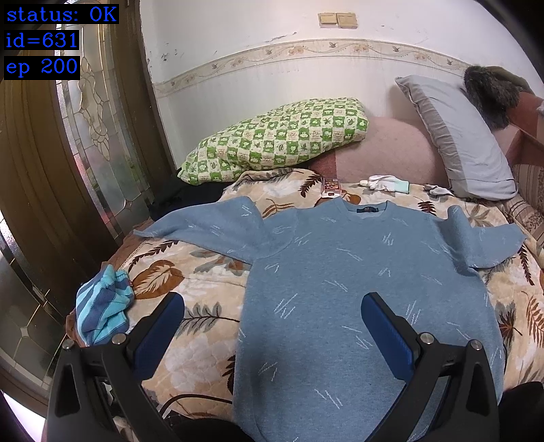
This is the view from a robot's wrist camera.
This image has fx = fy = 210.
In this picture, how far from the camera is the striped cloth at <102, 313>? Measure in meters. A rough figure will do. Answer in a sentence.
From the viewpoint of this photo, the striped cloth at <102, 313> is 0.28 m away.
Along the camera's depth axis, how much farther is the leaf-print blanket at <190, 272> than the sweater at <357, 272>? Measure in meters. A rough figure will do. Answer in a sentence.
Relative to the sweater at <357, 272>, the leaf-print blanket at <190, 272> is further back by 0.06 m.
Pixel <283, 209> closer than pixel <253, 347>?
No
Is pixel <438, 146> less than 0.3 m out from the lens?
No
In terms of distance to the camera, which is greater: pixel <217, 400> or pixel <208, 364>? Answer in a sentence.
In this photo, of pixel <217, 400> and pixel <208, 364>, the more distant one is pixel <208, 364>.
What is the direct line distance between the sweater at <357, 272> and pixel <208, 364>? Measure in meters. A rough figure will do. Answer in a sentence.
The vector from the sweater at <357, 272> to pixel <208, 364> has a length of 0.31 m.
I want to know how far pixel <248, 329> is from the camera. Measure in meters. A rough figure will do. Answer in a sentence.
The estimated depth of pixel <248, 329> from the camera is 0.29 m.
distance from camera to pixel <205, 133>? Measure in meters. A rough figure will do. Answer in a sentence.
Relative to the camera, pixel <205, 133> sits at a depth of 1.08 m.
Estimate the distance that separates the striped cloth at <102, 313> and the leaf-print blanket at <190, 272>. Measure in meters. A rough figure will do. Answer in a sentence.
The leaf-print blanket at <190, 272> lies at a distance from the striped cloth at <102, 313> of about 0.22 m.
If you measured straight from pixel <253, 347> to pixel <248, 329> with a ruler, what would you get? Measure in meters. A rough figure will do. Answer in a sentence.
Between pixel <253, 347> and pixel <248, 329>, the distance is 0.03 m.
